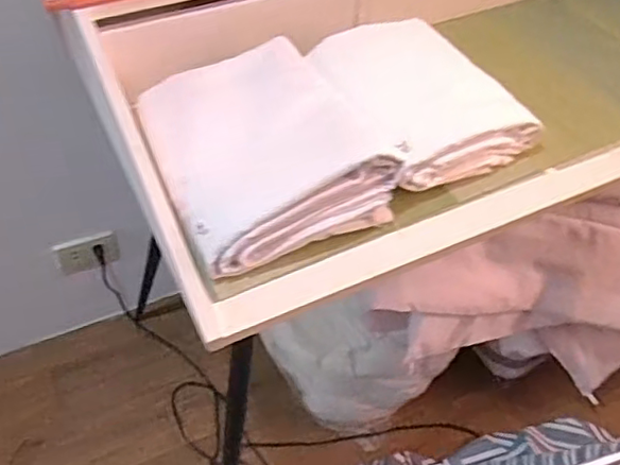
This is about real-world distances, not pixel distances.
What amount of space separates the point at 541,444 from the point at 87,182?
1.148m

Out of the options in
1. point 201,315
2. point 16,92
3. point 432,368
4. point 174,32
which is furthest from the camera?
point 16,92

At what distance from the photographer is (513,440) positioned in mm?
1289

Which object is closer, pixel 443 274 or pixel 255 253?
pixel 255 253

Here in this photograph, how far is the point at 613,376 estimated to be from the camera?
4.544ft

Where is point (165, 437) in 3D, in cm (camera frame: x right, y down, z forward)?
(-29.6, 42.0, 131.9)

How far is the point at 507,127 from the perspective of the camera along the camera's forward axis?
2.461ft

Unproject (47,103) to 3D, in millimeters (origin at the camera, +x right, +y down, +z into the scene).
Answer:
(-582, -286, 1429)

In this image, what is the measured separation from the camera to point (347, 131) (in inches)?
29.04

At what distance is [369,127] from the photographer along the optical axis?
2.406 feet

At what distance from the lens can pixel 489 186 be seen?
2.600 ft

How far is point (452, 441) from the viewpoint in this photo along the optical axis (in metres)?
1.345

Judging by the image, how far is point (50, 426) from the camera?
4.396ft

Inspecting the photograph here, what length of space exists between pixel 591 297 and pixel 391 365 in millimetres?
368

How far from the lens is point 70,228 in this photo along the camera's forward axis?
151.8 centimetres

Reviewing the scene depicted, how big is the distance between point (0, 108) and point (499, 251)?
1.075m

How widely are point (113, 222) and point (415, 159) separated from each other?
3.314 ft

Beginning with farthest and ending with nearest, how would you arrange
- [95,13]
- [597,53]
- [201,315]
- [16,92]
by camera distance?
[16,92] > [597,53] > [95,13] > [201,315]

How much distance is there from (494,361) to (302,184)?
33.38 inches

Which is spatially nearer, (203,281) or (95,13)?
(203,281)

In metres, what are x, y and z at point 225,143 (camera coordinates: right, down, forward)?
(-0.098, -0.103, 0.748)

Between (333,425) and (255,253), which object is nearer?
(255,253)

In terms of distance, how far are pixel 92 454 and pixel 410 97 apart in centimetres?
99.2
